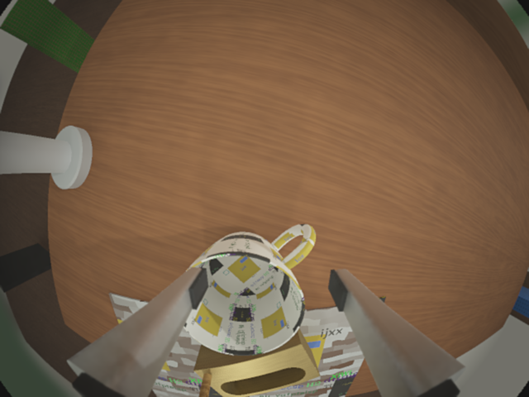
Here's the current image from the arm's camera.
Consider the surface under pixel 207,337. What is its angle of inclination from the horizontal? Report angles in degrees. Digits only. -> 88
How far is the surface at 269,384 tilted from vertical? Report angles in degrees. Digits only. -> 1
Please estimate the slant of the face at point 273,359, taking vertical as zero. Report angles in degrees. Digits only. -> 89
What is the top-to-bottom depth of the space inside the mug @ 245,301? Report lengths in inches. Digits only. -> 3
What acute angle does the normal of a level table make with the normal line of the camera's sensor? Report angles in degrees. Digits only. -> 6
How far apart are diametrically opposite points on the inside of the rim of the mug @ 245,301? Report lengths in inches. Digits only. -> 4
